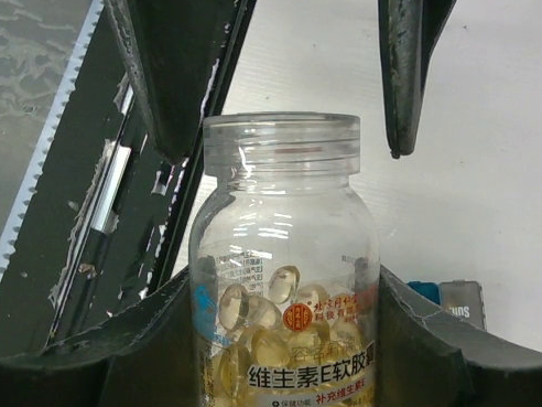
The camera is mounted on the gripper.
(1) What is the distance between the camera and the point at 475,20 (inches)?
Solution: ~13.5in
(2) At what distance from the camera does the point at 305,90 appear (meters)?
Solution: ~0.346m
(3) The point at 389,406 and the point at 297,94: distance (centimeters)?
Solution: ~27.9cm
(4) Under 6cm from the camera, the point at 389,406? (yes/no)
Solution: No
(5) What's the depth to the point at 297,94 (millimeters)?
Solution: ~346mm
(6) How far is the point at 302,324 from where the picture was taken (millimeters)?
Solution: ~92mm
